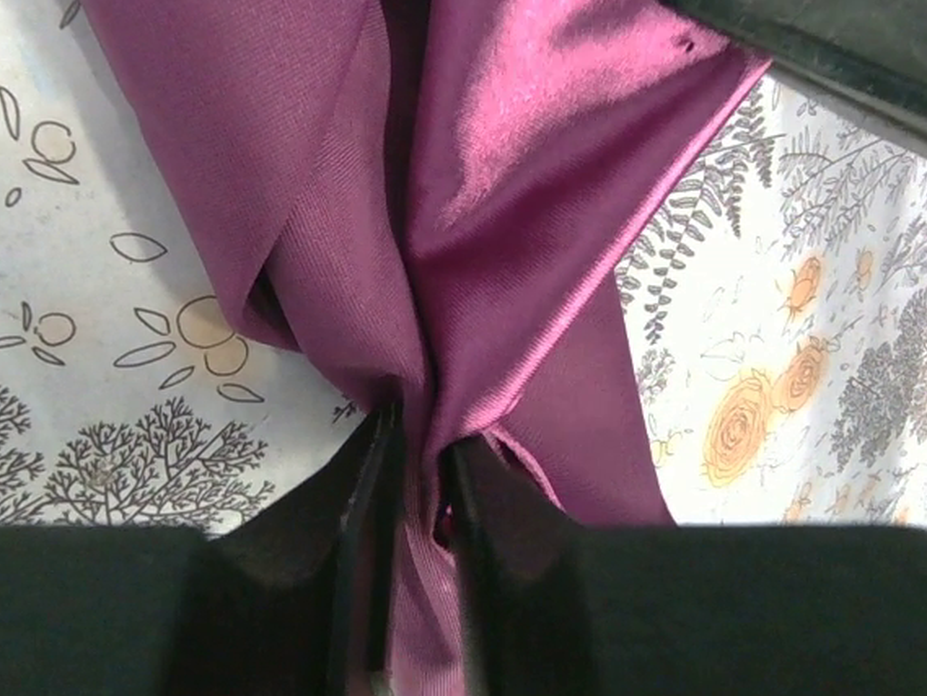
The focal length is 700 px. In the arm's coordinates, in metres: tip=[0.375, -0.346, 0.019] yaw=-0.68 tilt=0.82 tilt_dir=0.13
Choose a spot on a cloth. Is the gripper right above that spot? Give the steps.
Cloth: at (398, 111)
Going straight down, the gripper lands at: (400, 407)
Error right in the image ~ -0.005 m
Error up in the image ~ 0.062 m
Image right, in the arm's axes = (cos(yaw), sin(yaw)) = (cos(-0.68), sin(-0.68)) = (0.778, -0.629)
Image up, in the arm's axes = (-sin(yaw), cos(yaw)) = (0.629, 0.778)
Move = error right * image right + error up * image up = -0.005 * (0.778, -0.629) + 0.062 * (0.629, 0.778) = (0.035, 0.051) m
Target = tip + move = (0.375, -0.346) + (0.035, 0.051) = (0.410, -0.295) m
Length of the move = sqrt(0.035**2 + 0.051**2) = 0.062 m
Lined up (within 0.02 m)? 0.062 >= 0.02, so no
